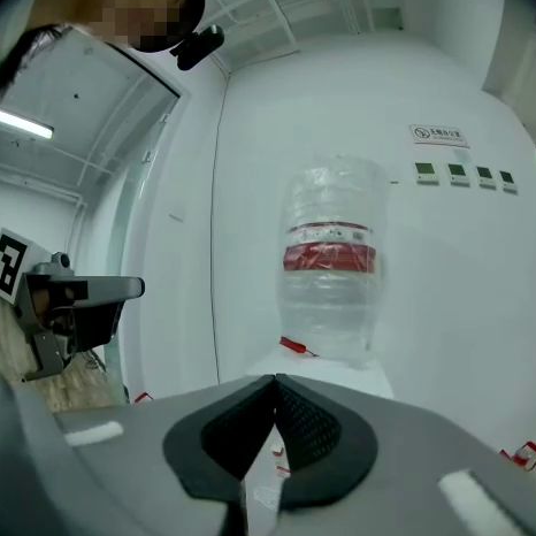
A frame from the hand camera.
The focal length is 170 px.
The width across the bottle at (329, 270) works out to eight inches.
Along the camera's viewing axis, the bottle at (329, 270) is thirteen inches out.
